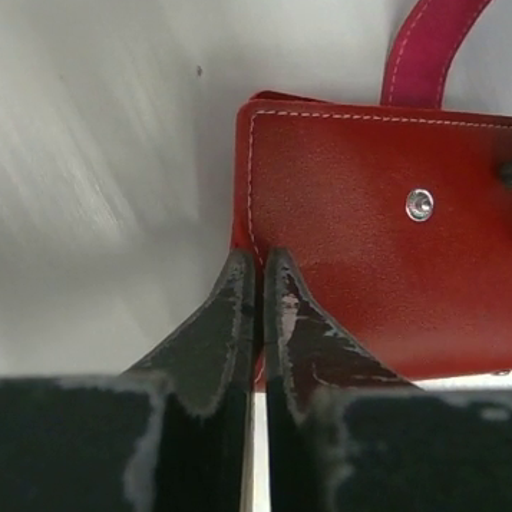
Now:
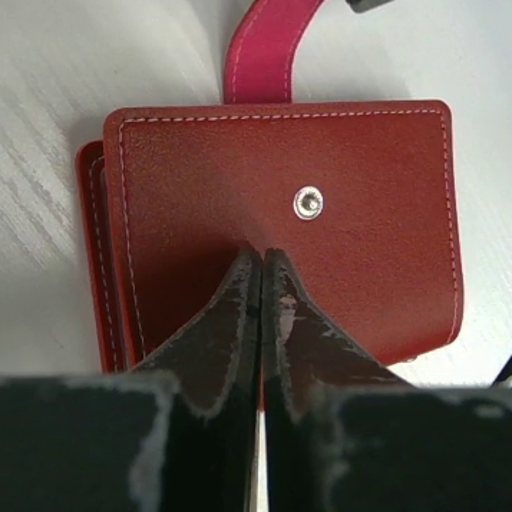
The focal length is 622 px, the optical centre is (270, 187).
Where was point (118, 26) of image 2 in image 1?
[337, 4]
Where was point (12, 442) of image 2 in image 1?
on the gripper
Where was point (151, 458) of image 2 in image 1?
on the gripper
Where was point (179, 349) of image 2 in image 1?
on the gripper
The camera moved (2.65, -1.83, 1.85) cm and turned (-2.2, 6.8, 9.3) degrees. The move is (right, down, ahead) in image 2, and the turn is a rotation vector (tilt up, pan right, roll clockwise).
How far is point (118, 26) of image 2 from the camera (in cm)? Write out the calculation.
Same point in image 1: (337, 4)
Lens distortion: small
With the camera's turn undone = (337, 4) rotated by (2.2, -6.8, -9.3) degrees = (231, -24)
Disparity in x = 231 - 118 = 113 px
Pixels from centre = 231 - 270 = -39 px
Depth = (focal length * move right - pixels from centre * move ahead) / disparity = (622 * 2.65 - (-39) * 1.85) / 113 = (1648.3 - (-72.15)) / 113 = 1720.45 / 113 = 15.2 cm
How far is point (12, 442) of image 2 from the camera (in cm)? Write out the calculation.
Same point in image 1: it moves with the camera, so can't triangulate
Depth by eye ≈ 3.2 cm
